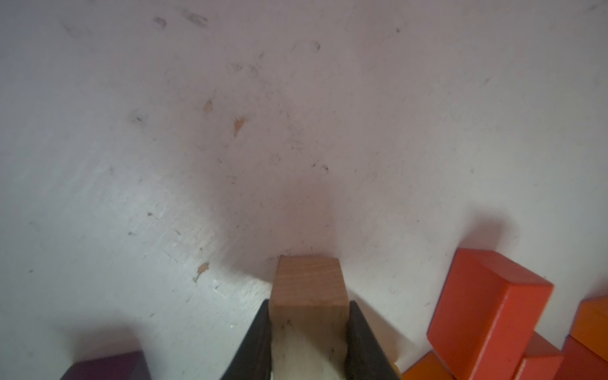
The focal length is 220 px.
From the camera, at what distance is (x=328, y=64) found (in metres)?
0.086

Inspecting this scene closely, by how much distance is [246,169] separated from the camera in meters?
0.092

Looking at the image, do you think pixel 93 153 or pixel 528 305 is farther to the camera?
pixel 528 305

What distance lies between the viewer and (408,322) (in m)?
0.133

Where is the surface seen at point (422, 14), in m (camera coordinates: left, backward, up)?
(-0.048, -0.088, 0.066)

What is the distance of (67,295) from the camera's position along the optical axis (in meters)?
0.092

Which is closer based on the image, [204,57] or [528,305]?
[204,57]

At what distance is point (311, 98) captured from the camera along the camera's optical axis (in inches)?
3.49

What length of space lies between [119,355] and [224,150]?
0.103 m

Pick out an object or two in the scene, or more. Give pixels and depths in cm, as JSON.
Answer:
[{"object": "plain wood block", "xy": [308, 281], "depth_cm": 9.0}]

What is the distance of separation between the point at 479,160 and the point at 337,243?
82 mm

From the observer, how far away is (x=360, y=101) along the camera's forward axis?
0.092m

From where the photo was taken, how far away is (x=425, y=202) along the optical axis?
11.2 centimetres

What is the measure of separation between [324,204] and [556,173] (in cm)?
13.5

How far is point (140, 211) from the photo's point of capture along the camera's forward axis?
0.088 m

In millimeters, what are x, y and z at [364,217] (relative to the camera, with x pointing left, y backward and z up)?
(-30, -108, -12)

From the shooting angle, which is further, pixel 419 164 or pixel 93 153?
pixel 419 164

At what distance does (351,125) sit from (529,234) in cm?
13.1
